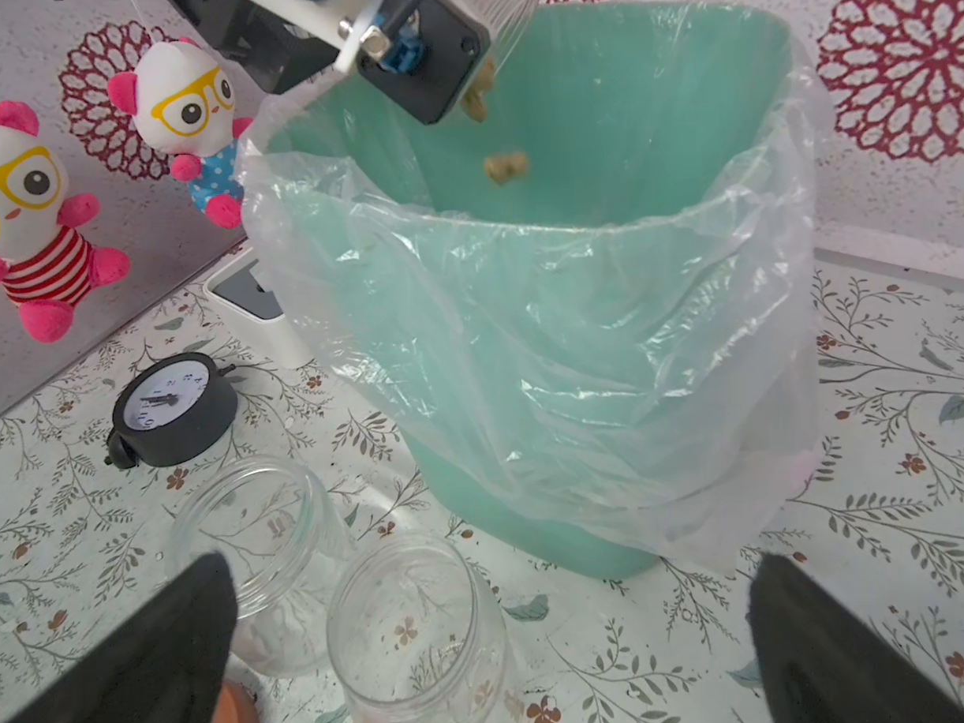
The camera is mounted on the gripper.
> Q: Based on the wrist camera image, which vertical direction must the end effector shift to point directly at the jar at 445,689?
Down
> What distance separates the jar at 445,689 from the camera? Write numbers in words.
Two hundred two millimetres
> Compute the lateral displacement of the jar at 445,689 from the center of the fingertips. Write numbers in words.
Left twenty millimetres
